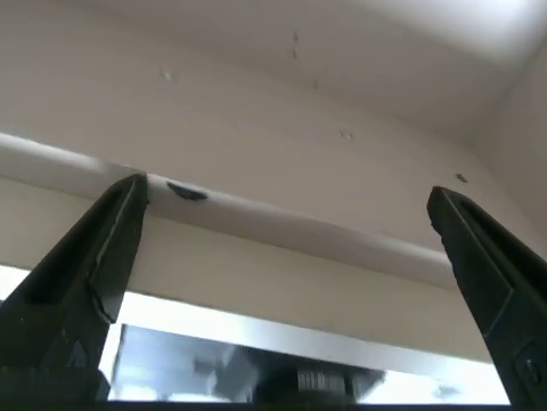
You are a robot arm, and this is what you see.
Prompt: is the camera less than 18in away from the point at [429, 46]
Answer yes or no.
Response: yes

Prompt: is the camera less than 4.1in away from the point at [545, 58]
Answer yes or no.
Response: no

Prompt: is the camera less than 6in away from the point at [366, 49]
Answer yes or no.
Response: no

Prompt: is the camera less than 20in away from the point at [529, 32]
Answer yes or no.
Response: yes

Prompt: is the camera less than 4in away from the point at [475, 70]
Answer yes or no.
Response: no

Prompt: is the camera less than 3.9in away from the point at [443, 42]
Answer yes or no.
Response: no

